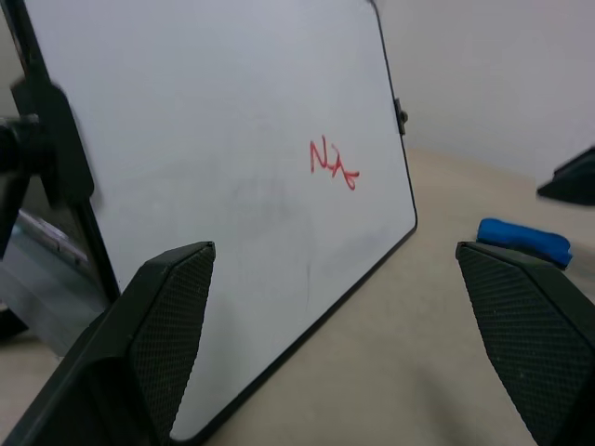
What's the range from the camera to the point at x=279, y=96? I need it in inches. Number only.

7.3

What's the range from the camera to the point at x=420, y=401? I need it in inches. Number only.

6.1

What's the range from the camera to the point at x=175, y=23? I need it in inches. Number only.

5.3

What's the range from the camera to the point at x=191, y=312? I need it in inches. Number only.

3.4

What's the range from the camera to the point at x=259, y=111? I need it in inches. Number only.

6.7

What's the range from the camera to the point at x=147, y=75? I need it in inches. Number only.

4.9

